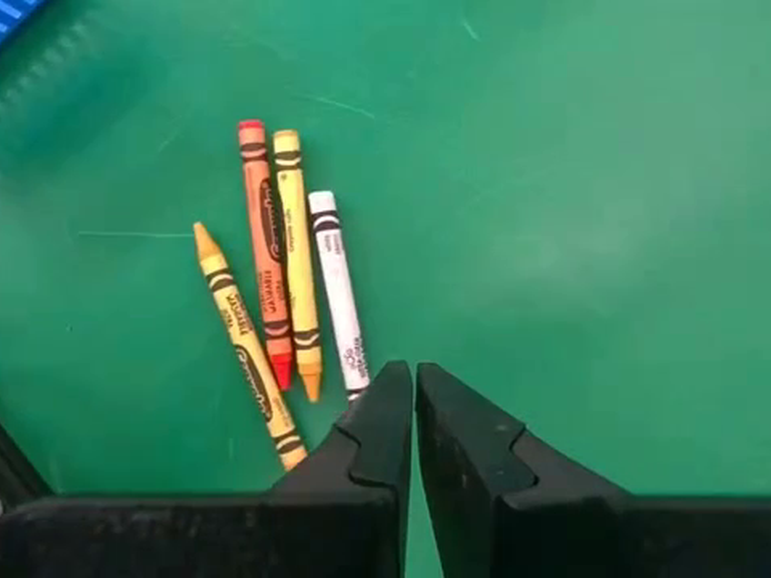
Taken left-right from the claw, the white crayon at <320, 199> is located 0.026 meters to the left.
The TCP must translate sideways to align with the yellow crayon at <285, 138>, by 0.038 meters to the left.
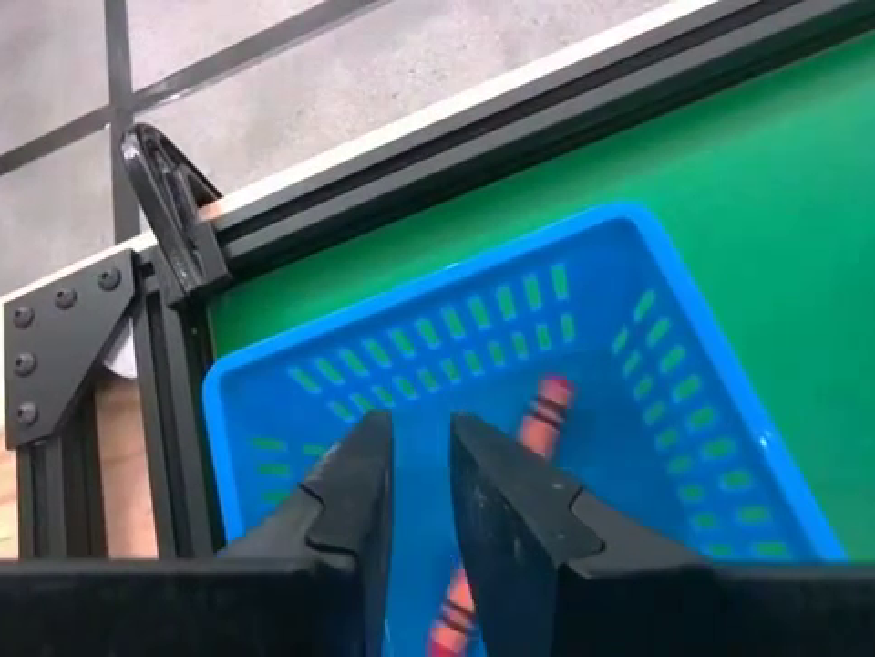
Taken left-right from the claw, the orange-red crayon is located 0.038 meters to the right.
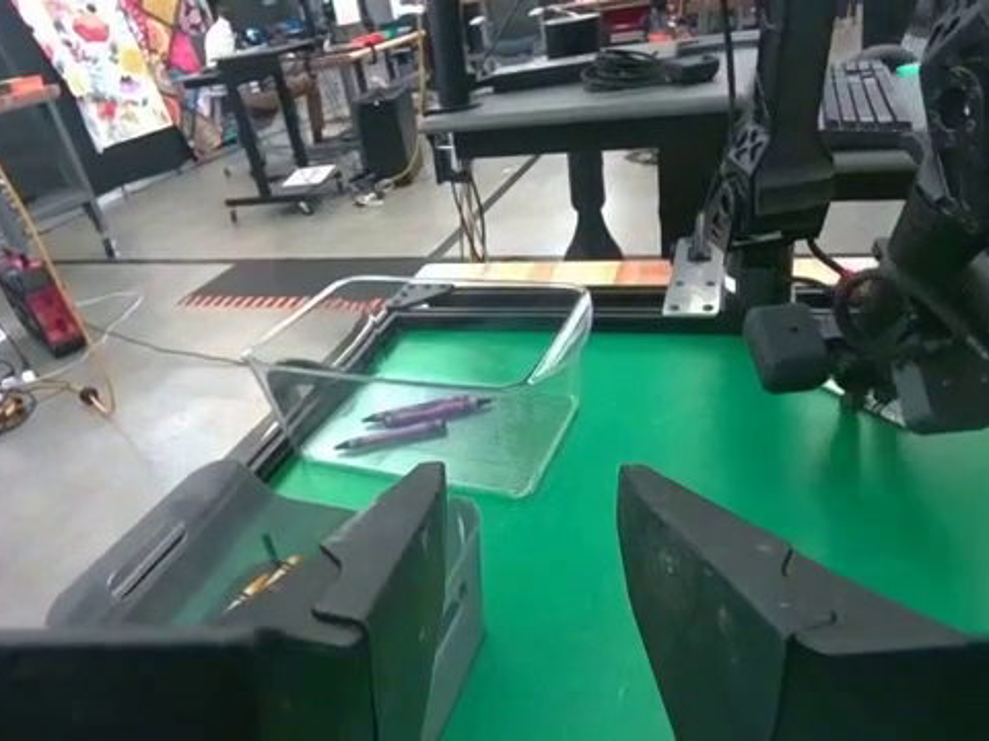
Taken left-right from the claw, the outer purple crayon at <429, 431> is located 0.046 meters to the left.
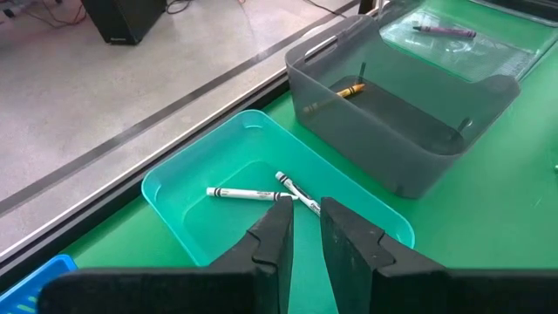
Taken left-right from the claw, the gold crayon at <355, 88> is located 0.084 meters to the right.
